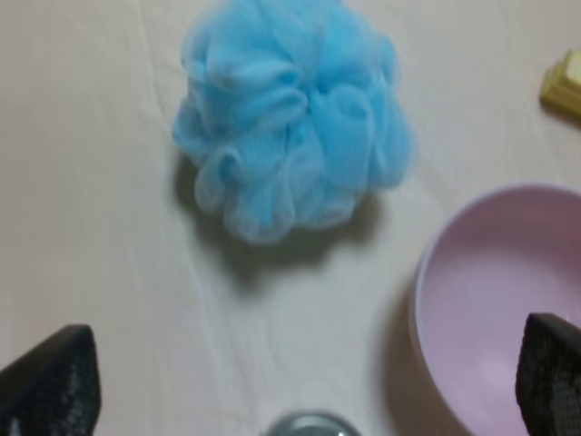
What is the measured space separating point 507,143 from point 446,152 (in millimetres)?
45

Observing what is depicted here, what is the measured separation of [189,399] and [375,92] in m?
0.204

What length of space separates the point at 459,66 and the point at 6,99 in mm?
307

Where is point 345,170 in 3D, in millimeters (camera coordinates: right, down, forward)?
(28, -25, 288)

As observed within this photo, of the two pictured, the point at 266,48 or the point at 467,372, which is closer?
the point at 266,48

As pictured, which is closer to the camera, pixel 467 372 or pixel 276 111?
pixel 276 111

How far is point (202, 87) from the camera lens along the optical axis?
0.273 m

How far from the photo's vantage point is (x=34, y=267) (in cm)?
33.4

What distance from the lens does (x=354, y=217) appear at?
0.365 meters

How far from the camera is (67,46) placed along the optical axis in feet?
1.212

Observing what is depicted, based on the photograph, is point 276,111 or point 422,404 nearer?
point 276,111

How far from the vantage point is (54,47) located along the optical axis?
1.208 feet

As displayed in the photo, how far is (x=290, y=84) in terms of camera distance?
262 mm

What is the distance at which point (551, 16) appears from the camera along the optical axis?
41.9 cm

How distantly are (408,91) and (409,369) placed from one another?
0.189m

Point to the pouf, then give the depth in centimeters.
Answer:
[290,113], 26.6 centimeters

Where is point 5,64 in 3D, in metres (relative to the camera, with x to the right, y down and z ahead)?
(-0.186, -0.099, 0.362)

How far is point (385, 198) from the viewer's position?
370 millimetres
